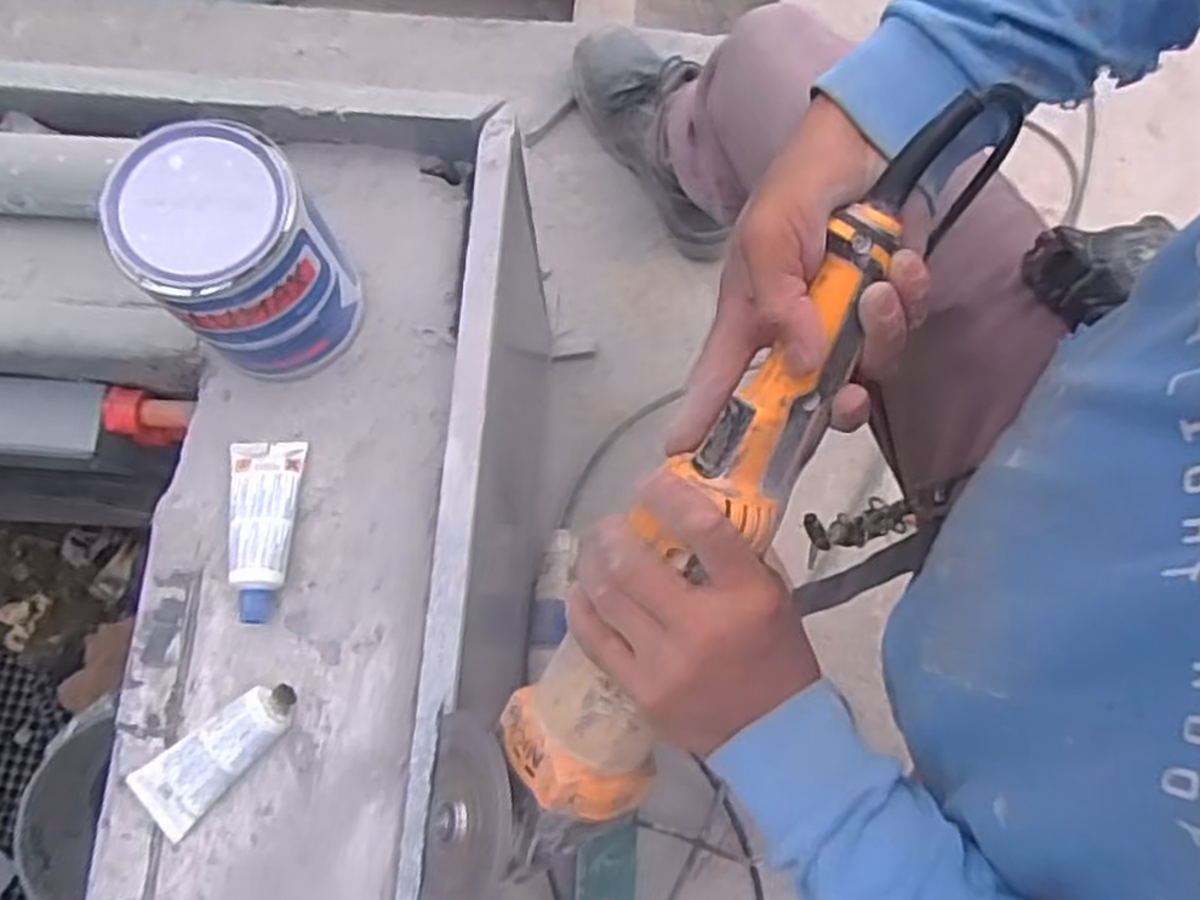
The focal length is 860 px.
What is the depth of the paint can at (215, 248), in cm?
49.8
